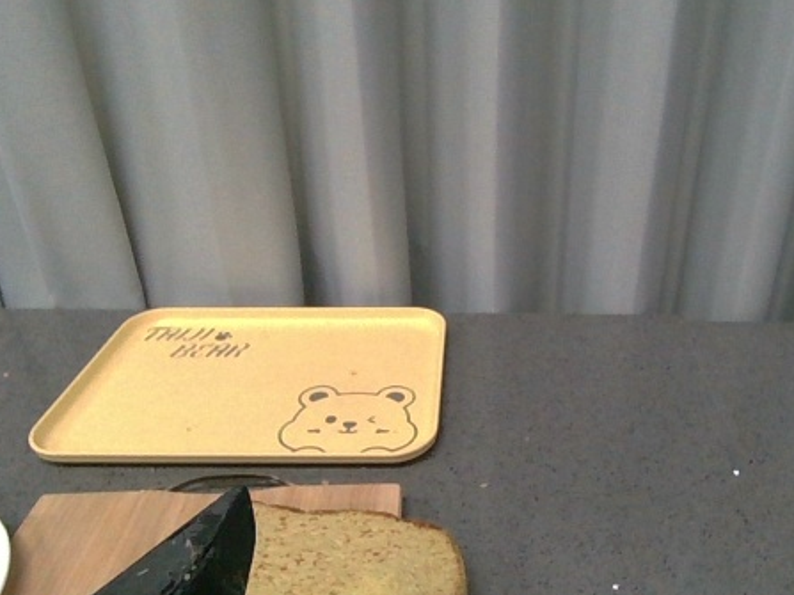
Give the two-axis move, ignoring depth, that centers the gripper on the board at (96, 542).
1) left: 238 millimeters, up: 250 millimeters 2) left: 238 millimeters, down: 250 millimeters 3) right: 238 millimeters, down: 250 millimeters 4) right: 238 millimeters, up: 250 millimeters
2
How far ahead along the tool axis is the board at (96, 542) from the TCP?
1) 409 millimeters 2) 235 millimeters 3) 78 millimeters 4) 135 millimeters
2
